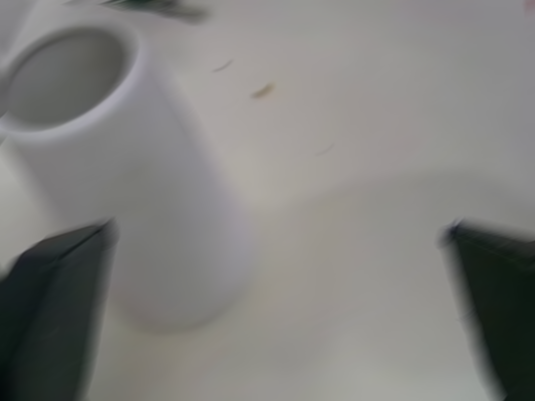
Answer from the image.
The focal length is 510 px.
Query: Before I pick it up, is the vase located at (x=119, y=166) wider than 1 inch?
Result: yes
